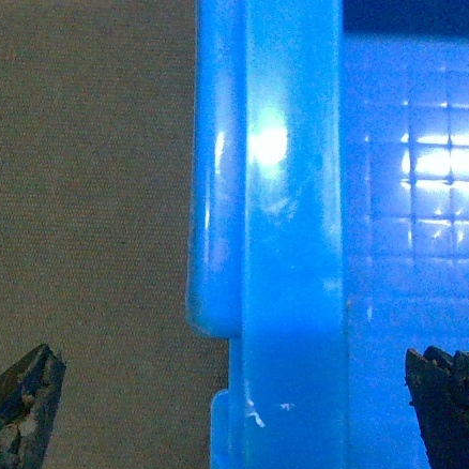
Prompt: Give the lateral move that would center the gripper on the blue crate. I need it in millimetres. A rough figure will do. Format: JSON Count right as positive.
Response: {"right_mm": 76}

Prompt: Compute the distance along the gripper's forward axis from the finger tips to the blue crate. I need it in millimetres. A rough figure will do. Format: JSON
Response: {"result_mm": 133}

